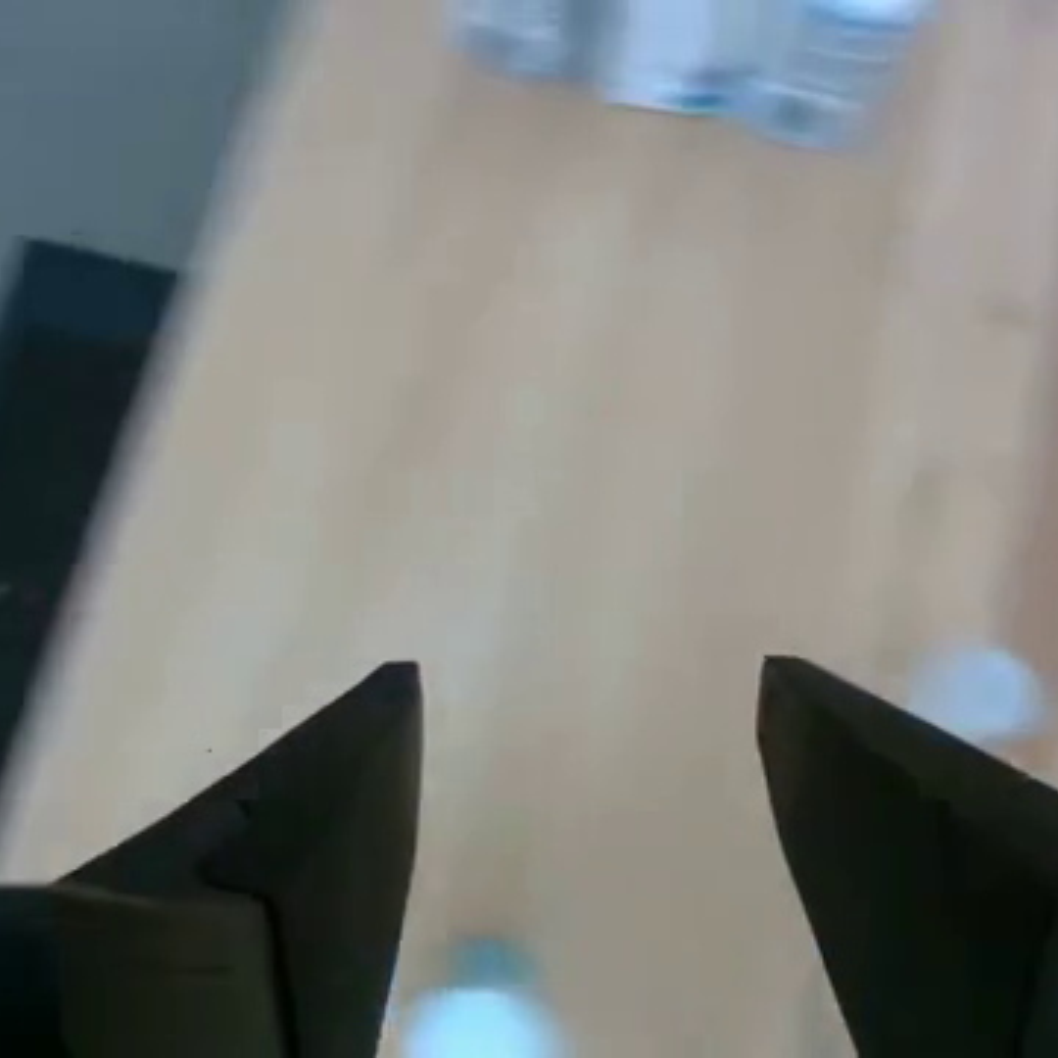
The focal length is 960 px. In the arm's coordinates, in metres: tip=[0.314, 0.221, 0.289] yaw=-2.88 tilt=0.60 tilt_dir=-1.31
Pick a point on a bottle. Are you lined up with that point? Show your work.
Bottle: at (471, 1018)
Going straight down, the gripper lands at: (545, 749)
Gap right in the image: about -0.017 m
Gap up in the image: about -0.052 m
Image right, in the arm's axes = (cos(yaw), sin(yaw)) = (cos(-2.88), sin(-2.88)) = (-0.966, -0.259)
Image up, in the arm's axes = (-sin(yaw), cos(yaw)) = (0.259, -0.966)
Move = gap right * image right + gap up * image up = -0.017 * (-0.966, -0.259) + (-0.052) * (0.259, -0.966) = (0.003, 0.055) m
New position = tip + move = (0.314, 0.221) + (0.003, 0.055) = (0.317, 0.276) m
Length of the move = sqrt(0.003^2 + 0.055^2) = 0.055 m
Lined up (within 0.02 m)? 0.055 >= 0.02, so no
